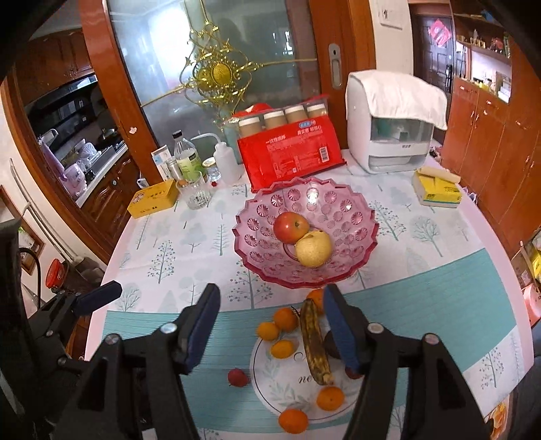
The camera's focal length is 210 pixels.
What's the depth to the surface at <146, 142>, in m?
0.598
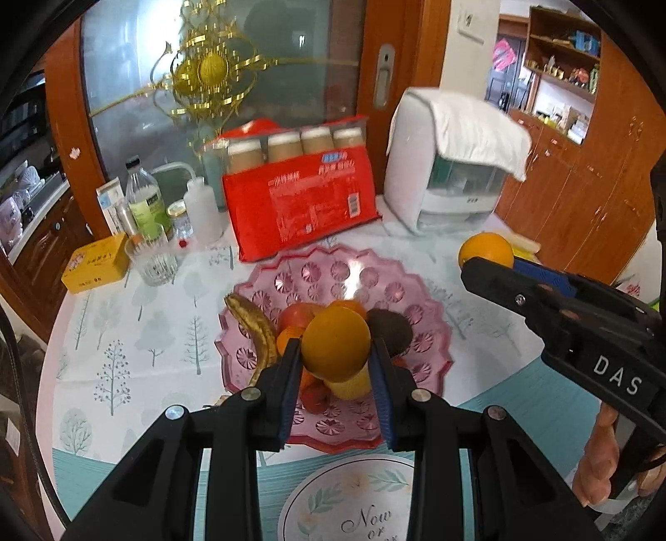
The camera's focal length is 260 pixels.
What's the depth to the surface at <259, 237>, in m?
0.399
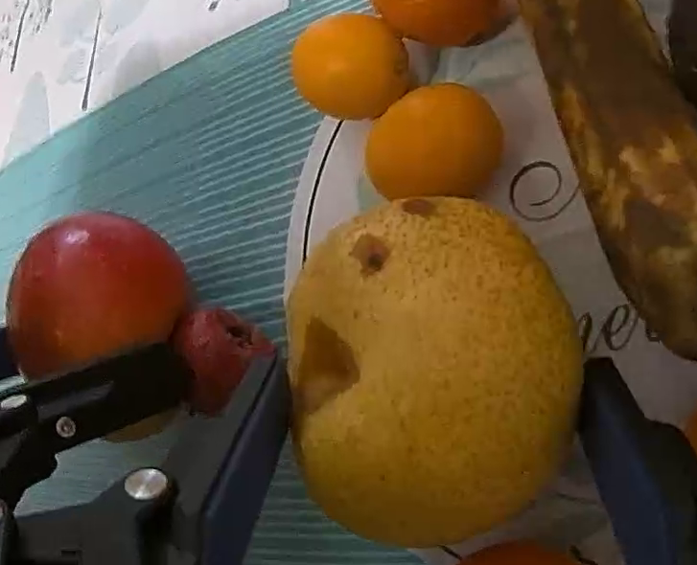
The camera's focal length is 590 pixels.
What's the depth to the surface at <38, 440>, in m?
0.121
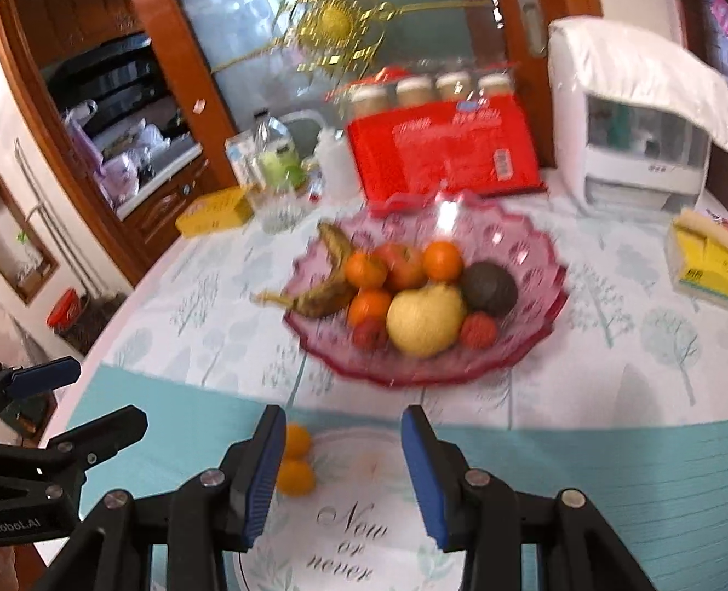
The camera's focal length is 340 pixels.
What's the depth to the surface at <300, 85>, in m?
0.597
